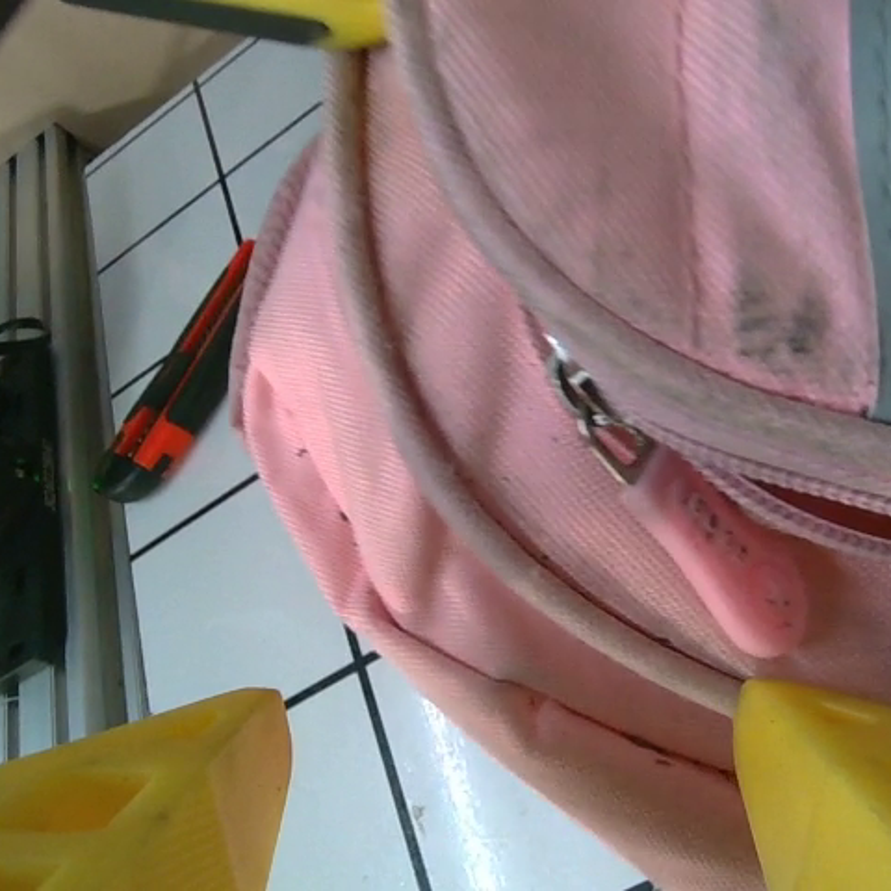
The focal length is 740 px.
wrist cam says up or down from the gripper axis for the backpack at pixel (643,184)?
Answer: up
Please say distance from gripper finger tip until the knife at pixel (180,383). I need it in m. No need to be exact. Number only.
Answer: 0.30
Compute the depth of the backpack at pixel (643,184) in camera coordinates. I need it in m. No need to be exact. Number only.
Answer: 0.07
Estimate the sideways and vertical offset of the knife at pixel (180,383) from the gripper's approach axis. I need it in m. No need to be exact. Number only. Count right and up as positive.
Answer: (-0.15, -0.05)
